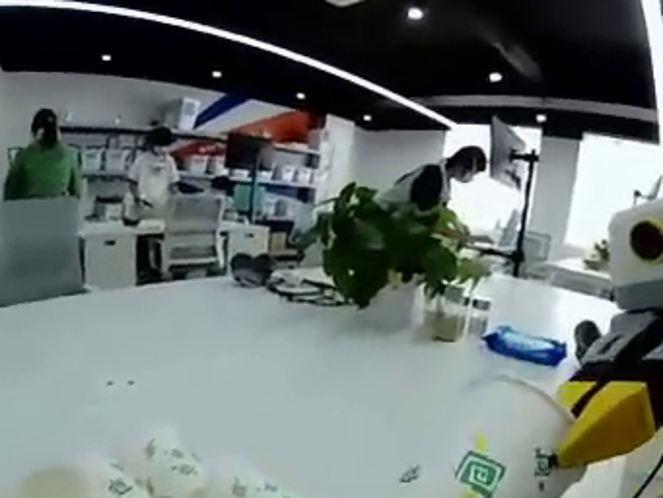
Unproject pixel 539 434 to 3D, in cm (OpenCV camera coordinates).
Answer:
(7.7, 7.0, 13.0)

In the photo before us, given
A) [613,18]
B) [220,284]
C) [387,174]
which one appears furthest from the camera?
[387,174]

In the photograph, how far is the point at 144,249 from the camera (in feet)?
9.626

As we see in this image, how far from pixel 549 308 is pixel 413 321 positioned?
2.102 feet

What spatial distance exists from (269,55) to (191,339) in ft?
16.982

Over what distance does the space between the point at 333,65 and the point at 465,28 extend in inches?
64.40

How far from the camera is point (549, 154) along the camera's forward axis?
528.3cm

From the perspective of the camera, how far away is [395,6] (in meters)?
3.385

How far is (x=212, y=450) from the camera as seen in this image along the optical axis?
398 mm

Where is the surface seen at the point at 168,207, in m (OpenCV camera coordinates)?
(-1.224, -0.345, 2.897)

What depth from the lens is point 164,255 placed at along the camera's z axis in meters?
2.863

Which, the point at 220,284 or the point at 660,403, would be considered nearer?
the point at 660,403

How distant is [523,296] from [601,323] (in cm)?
34.6

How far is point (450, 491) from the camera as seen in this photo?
0.401 feet

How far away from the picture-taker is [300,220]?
6027 mm

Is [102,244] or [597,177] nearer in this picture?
[102,244]

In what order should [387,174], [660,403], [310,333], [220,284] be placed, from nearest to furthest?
[660,403]
[310,333]
[220,284]
[387,174]

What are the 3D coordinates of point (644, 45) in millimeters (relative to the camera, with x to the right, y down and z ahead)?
(2629, -2080, 2650)

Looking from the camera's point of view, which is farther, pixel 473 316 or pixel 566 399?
pixel 473 316

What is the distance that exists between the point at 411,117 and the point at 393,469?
6.559 m

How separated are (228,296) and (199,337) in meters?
0.333

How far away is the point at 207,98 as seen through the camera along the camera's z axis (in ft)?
18.081

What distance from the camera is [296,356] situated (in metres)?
0.689
